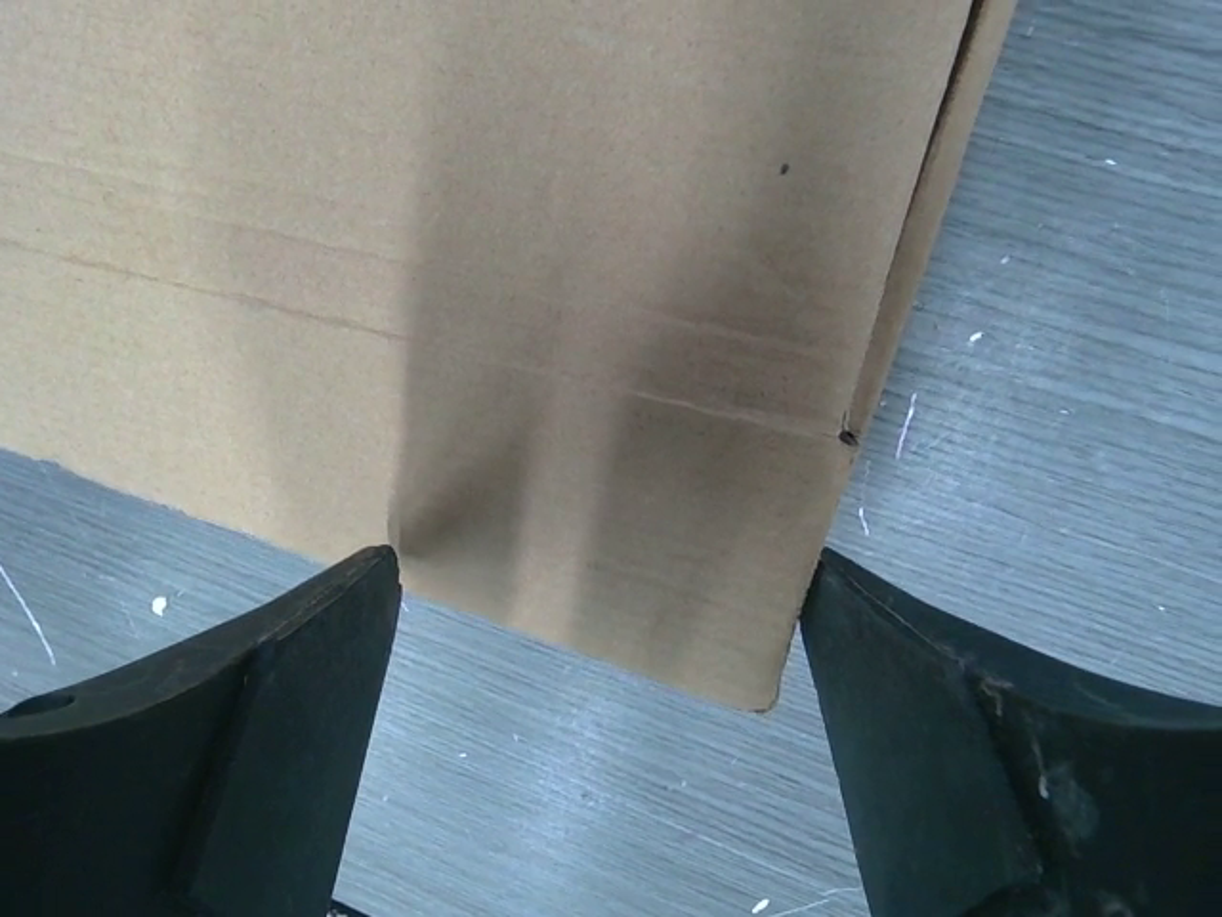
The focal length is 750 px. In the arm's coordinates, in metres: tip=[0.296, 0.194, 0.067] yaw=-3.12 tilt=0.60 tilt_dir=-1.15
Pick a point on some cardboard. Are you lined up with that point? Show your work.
Cardboard: at (516, 291)
Where the gripper would land if lowered straight down: (589, 557)
Offset right in the picture ≈ -0.009 m
Offset up in the picture ≈ 0.053 m
Picture right, in the arm's axes = (cos(yaw), sin(yaw)) = (cos(-3.12), sin(-3.12)) = (-1.000, -0.022)
Picture up, in the arm's axes = (-sin(yaw), cos(yaw)) = (0.022, -1.000)
Move = offset right × picture right + offset up × picture up = -0.009 × (-1.000, -0.022) + 0.053 × (0.022, -1.000) = (0.010, -0.053) m
New position = tip + move = (0.296, 0.194) + (0.010, -0.053) = (0.306, 0.141) m
Length of the move = √(0.010² + (-0.053)²) = 0.054 m
Lined up (within 0.02 m)? 0.054 ≥ 0.02, so no
